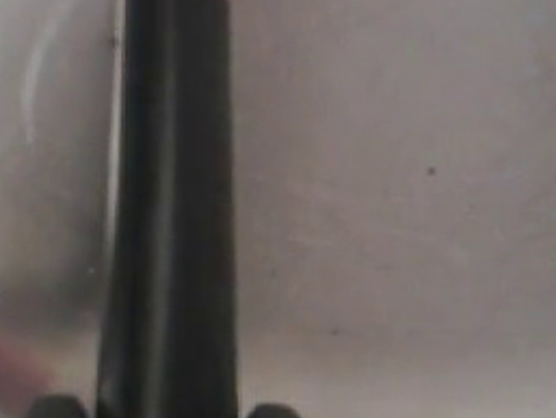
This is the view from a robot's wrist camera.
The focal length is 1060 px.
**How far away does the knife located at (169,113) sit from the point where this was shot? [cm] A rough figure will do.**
about 14 cm

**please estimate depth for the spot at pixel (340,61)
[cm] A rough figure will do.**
about 18 cm

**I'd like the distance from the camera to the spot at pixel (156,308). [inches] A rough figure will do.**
about 5 in

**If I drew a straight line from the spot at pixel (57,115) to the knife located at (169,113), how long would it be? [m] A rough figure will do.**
about 0.03 m

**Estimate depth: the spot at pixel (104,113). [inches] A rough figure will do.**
about 7 in

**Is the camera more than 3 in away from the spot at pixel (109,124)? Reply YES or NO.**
YES

